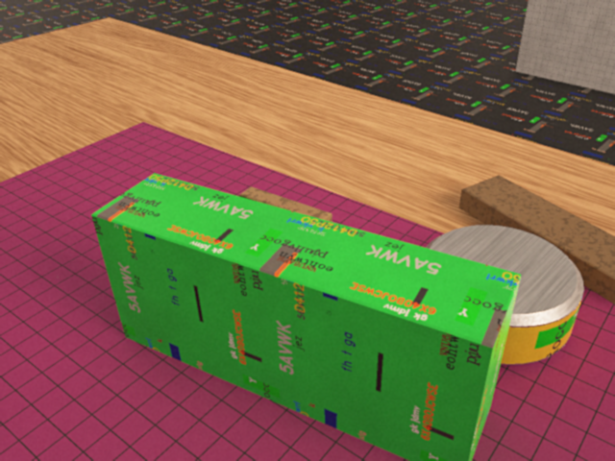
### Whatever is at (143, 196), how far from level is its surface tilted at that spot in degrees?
0 degrees.

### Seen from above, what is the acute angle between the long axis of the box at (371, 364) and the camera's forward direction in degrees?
60 degrees.

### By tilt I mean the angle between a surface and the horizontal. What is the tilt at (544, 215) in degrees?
0 degrees.

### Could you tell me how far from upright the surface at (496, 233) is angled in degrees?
90 degrees.

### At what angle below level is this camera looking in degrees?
34 degrees.

